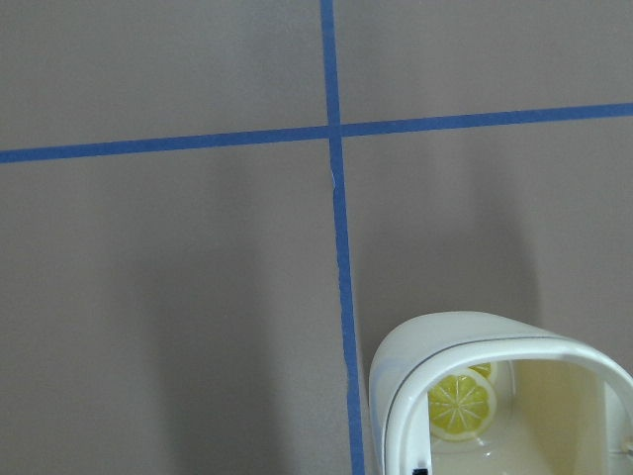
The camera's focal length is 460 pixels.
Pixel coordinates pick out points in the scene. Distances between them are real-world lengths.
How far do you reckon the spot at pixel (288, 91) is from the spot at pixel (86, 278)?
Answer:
Around 8.6 in.
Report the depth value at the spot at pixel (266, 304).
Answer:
Around 14.2 in.
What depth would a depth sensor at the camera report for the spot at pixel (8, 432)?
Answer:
Around 14.3 in.
